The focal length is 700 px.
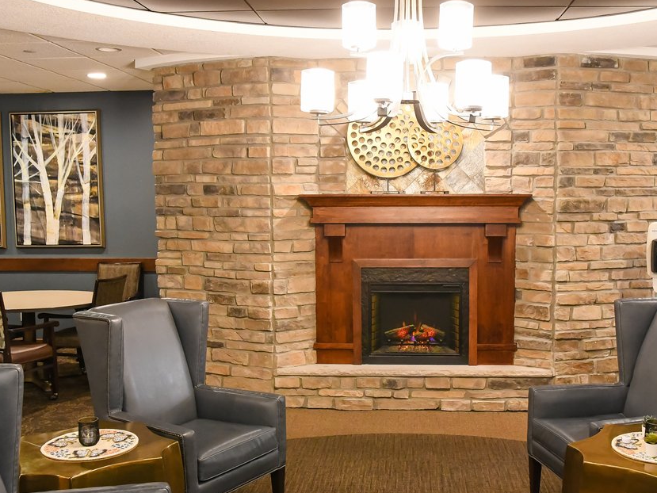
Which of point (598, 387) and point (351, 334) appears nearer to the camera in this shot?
point (598, 387)

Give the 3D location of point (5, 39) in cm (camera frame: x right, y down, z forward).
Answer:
(-202, -130, 459)

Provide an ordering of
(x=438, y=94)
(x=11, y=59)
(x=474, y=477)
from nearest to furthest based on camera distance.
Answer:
1. (x=438, y=94)
2. (x=474, y=477)
3. (x=11, y=59)

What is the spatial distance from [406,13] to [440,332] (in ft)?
9.12

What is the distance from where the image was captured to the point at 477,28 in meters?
4.40

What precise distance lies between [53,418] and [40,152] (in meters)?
3.08

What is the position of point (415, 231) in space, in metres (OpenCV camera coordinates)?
(0.62, -0.11, 4.95)

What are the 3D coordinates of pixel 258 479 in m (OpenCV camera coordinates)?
(-0.35, 1.19, 3.59)

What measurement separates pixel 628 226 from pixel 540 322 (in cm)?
93

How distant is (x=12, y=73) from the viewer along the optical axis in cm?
586

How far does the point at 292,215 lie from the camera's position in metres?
4.99

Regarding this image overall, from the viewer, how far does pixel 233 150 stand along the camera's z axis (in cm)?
502

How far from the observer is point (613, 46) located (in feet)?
14.8

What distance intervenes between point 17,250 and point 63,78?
2021mm

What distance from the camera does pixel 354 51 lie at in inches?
112

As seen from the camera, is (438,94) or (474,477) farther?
(474,477)

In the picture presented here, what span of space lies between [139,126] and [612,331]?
466 centimetres

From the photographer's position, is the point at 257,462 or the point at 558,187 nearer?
the point at 257,462

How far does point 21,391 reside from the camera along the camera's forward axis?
2.25 m

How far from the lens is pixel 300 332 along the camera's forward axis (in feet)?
16.7

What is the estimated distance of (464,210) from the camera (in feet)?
15.8

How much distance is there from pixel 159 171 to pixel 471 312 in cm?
251

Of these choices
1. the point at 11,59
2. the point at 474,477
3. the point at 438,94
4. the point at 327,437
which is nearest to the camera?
the point at 438,94
